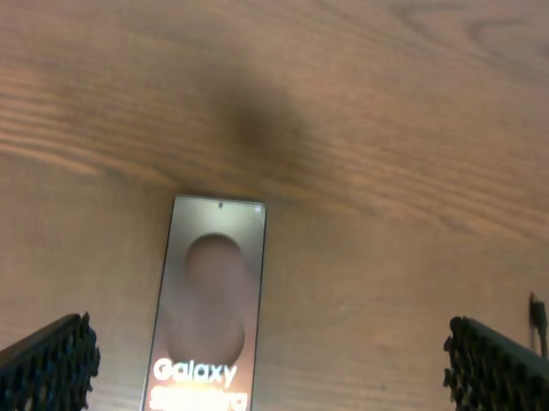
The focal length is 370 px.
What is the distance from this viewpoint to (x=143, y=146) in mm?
317

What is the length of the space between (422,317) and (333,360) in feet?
0.295

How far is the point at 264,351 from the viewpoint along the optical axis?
11.39 inches

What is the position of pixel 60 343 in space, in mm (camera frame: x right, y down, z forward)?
(-47, 30, 82)

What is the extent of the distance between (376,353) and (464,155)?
0.220 meters

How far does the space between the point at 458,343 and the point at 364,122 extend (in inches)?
11.84

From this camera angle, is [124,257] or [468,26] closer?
[124,257]

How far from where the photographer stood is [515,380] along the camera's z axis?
72 millimetres

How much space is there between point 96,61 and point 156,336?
243 mm

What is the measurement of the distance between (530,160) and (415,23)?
0.199 meters

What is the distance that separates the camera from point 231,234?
0.980 ft

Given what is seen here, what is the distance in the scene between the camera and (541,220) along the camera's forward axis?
1.234 feet

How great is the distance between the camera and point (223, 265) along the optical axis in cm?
29.2

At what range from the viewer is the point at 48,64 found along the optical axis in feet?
1.054

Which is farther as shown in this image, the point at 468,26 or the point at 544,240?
the point at 468,26

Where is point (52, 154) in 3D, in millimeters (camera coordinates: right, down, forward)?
(-179, -41, 300)

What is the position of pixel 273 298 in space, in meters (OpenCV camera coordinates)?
(0.000, 0.076, 0.302)

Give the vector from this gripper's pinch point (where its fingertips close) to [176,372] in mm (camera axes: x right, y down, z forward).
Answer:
(-71, 87, 171)

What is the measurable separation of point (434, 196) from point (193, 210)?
0.228 m

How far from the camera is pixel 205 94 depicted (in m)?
0.342

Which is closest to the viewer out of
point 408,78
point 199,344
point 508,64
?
point 199,344

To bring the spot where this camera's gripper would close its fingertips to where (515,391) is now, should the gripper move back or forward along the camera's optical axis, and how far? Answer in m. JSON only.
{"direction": "back", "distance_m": 0.023}

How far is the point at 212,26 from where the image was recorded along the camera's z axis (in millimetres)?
365

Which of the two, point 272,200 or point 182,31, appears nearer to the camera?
point 272,200

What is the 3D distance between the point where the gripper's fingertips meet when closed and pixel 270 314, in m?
0.210

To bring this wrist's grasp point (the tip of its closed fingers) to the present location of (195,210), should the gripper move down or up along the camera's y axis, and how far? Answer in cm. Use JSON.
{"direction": "up", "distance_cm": 3.0}

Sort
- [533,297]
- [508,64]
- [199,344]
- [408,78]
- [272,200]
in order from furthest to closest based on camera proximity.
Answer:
[508,64] → [408,78] → [533,297] → [272,200] → [199,344]
